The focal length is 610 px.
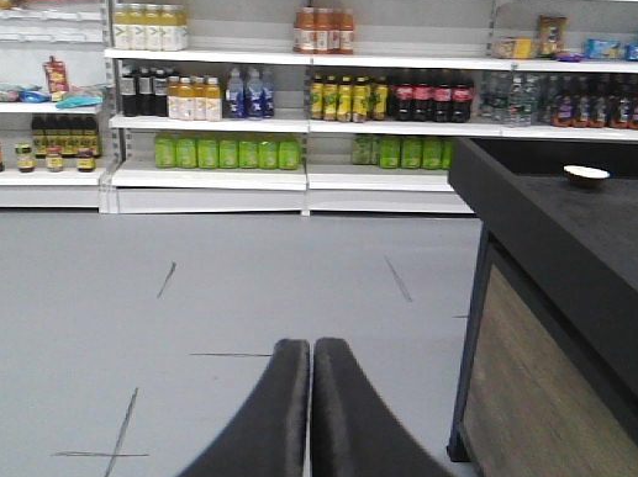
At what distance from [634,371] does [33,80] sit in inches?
117.30

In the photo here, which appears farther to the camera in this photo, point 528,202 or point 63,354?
point 63,354

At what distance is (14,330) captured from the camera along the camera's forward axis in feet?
6.07

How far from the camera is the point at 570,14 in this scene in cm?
296.0

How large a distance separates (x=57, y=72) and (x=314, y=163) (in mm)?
1279

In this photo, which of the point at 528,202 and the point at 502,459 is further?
the point at 502,459

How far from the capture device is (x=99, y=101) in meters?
2.65

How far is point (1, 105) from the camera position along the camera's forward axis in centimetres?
261.5

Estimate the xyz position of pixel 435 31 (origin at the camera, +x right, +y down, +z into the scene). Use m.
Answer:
(0.557, -0.999, 2.948)

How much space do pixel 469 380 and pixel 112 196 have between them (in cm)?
196.0

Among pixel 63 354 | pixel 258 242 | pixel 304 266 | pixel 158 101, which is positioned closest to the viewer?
pixel 63 354

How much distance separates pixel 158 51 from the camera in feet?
8.55

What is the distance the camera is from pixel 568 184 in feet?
3.87

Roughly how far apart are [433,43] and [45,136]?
1904 mm

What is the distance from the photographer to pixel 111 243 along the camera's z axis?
2472mm

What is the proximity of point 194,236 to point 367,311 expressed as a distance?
903 mm

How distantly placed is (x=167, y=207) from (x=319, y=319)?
44.85 inches

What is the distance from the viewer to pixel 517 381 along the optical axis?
107.5 centimetres

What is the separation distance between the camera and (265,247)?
8.196 feet

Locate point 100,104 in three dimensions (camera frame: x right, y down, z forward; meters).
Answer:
(-0.951, -0.586, 2.656)

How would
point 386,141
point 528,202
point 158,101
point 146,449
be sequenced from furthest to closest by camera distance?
point 386,141
point 158,101
point 146,449
point 528,202

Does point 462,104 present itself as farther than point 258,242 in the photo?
Yes

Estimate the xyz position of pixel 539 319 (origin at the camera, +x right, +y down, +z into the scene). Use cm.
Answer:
(35.3, 13.1, 98.9)
